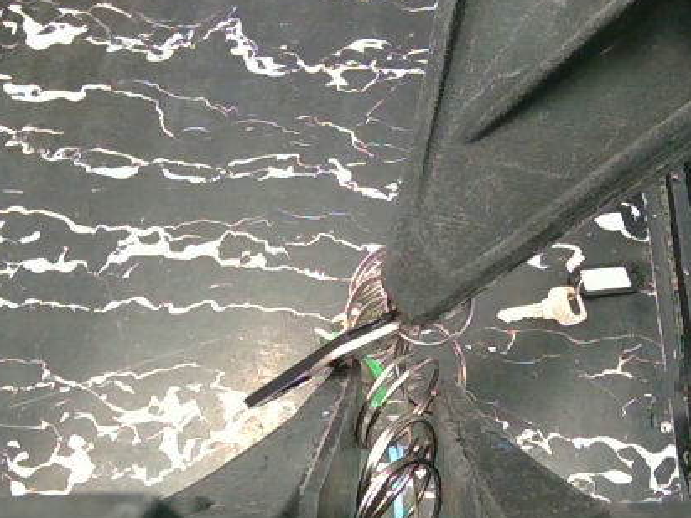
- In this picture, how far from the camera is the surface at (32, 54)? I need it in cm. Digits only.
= 46.9
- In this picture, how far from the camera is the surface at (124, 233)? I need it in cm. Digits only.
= 40.1
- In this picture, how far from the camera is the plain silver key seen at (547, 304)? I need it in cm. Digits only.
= 38.0
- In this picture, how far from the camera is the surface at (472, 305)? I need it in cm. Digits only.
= 38.1
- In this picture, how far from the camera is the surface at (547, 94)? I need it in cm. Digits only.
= 11.7
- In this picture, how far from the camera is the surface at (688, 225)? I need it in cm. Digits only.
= 41.2
